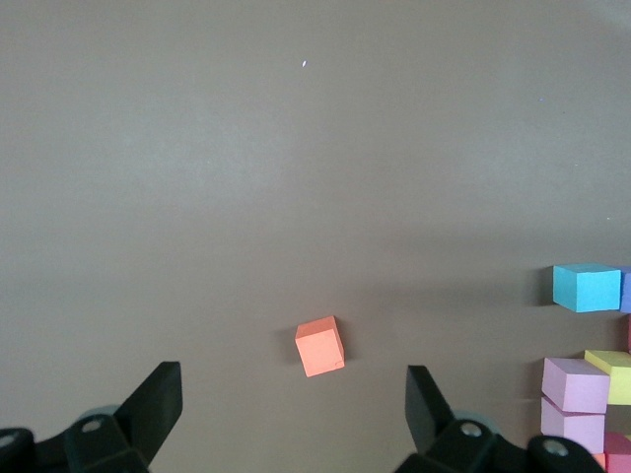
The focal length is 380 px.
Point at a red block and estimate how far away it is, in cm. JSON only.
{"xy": [318, 342], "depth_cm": 56.2}
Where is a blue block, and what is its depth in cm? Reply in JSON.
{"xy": [588, 286], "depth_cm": 54.0}
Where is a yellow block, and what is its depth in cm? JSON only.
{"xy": [614, 364], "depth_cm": 57.0}
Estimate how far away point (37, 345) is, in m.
0.636
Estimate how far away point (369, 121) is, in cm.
57.5
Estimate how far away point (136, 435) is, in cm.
11.6
